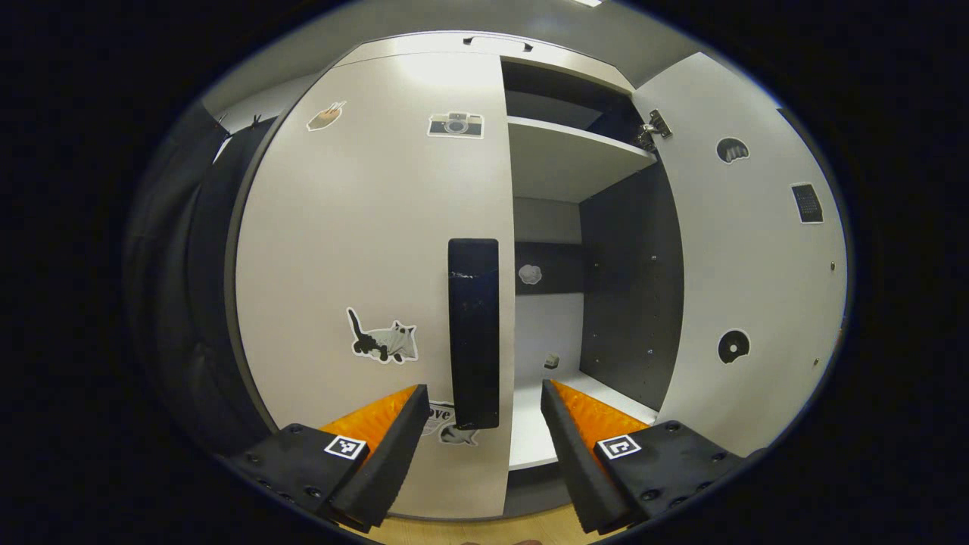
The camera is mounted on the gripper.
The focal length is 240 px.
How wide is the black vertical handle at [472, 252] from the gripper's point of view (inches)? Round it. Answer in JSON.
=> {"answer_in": 1}
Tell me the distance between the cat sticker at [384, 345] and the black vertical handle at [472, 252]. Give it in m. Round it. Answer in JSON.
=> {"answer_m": 0.10}
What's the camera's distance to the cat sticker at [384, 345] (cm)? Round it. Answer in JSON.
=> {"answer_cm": 16}
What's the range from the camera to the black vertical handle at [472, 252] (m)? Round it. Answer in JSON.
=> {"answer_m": 0.14}
